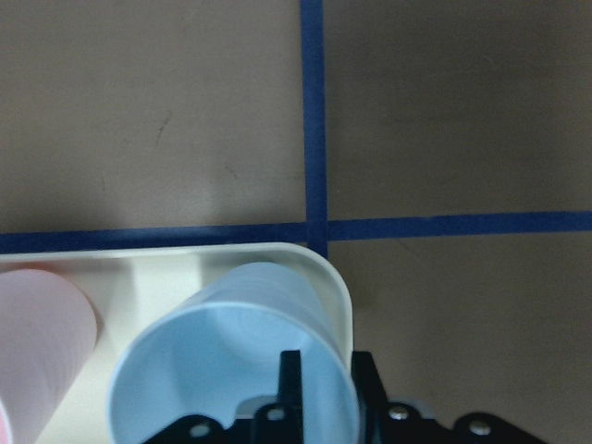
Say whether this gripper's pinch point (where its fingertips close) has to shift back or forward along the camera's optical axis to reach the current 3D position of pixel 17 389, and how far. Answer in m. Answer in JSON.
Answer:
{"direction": "back", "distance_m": 0.021}

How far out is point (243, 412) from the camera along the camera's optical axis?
0.550 feet

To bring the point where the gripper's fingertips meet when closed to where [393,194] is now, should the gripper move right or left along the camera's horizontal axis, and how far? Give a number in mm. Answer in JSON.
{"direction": "right", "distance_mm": 32}

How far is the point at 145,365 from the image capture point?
0.148 m

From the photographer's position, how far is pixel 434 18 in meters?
0.188

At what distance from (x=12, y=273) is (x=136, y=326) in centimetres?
5.9

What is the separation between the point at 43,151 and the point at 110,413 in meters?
0.127

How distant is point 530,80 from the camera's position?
19.3cm

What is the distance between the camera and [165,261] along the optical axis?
0.671ft

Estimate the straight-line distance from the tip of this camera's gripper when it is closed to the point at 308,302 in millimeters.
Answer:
29

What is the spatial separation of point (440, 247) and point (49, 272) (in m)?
0.187

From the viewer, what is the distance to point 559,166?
200 millimetres

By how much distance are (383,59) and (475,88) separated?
4.4 cm

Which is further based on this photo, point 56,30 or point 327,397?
point 56,30

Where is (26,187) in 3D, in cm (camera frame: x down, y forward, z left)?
(-1.6, 19.9, 12.8)

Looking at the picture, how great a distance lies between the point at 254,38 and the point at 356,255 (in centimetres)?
11.0

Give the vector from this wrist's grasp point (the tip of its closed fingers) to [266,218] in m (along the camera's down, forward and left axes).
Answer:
(-0.060, 0.043, 0.028)

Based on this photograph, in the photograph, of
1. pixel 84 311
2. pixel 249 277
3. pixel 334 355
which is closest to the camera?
pixel 334 355

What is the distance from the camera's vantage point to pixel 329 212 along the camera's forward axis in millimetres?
203

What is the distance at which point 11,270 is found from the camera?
0.203 m

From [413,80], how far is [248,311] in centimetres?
13.0

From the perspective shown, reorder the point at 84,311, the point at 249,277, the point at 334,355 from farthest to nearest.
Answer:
the point at 84,311 > the point at 249,277 > the point at 334,355

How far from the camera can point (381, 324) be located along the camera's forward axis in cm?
21.3

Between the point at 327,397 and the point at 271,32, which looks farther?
the point at 271,32

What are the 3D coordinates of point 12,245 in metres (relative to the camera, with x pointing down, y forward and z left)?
(0.012, 0.204, 0.138)

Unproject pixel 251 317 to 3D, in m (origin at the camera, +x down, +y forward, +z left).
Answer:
(0.045, 0.202, 0.023)
